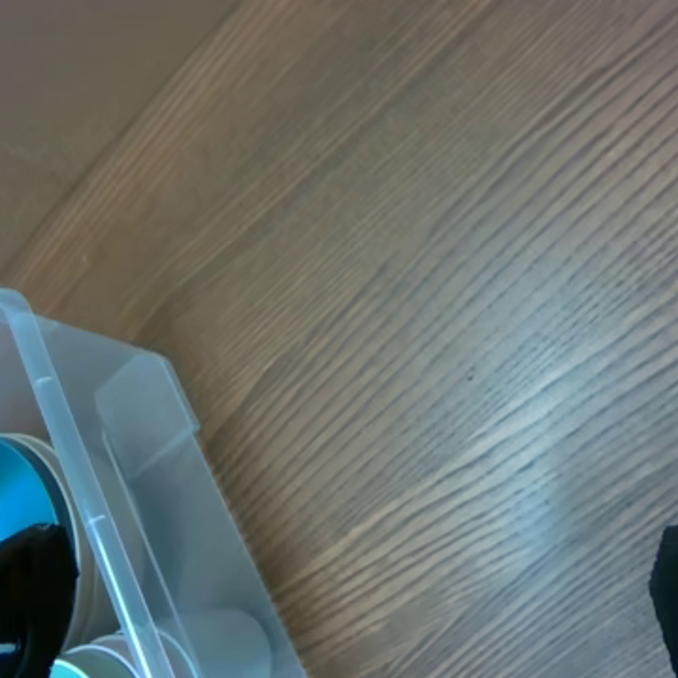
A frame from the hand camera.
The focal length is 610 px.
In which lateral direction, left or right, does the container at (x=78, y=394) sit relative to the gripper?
I'd say left.

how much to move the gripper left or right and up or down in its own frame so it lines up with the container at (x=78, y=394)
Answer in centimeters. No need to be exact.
It's 16 cm left and 10 cm down in the gripper's frame.

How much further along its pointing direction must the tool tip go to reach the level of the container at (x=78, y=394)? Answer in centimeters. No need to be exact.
23 cm or so.

